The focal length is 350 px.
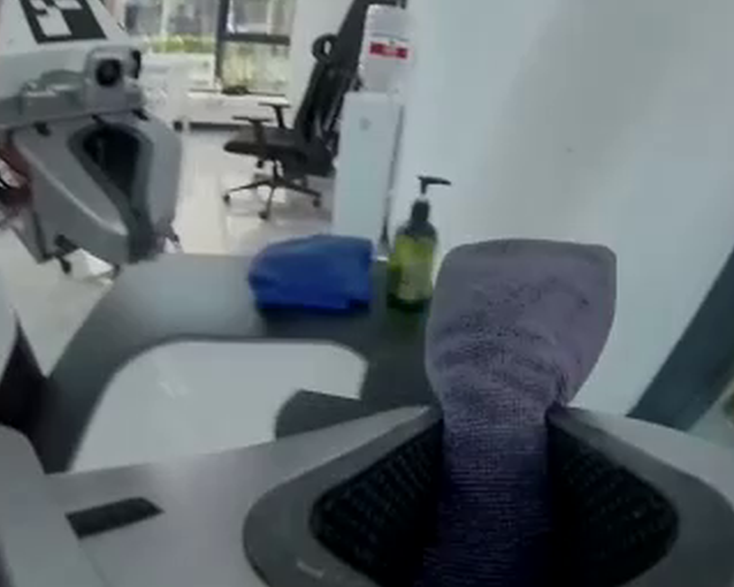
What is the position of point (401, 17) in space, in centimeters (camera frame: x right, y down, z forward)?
(7.5, -133.2, 140.5)

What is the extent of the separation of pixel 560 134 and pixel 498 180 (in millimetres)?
189

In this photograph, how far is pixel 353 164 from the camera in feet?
5.948

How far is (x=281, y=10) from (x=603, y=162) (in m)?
4.683

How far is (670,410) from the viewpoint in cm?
45.5

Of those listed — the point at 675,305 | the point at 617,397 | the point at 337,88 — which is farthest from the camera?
the point at 337,88

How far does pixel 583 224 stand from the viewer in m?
0.315

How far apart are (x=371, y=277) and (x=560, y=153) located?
1.053ft

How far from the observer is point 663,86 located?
196 mm

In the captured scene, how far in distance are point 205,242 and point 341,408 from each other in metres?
2.136

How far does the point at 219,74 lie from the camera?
4.059 meters

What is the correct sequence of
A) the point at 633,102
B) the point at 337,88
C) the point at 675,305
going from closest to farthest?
the point at 633,102
the point at 675,305
the point at 337,88

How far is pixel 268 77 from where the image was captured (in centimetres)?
396.4

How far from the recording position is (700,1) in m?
0.142

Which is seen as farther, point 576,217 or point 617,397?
point 617,397

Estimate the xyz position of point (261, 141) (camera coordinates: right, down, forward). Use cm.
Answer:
(-69.1, -89.9, 210.0)

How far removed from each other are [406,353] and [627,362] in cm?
31.0

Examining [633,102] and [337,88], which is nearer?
[633,102]

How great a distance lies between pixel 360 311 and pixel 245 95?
179.99 inches

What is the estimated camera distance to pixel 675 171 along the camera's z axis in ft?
0.761

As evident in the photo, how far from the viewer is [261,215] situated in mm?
2337

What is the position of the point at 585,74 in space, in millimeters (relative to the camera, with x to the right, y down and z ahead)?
(233, -250, 290)

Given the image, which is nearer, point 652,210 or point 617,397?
point 652,210
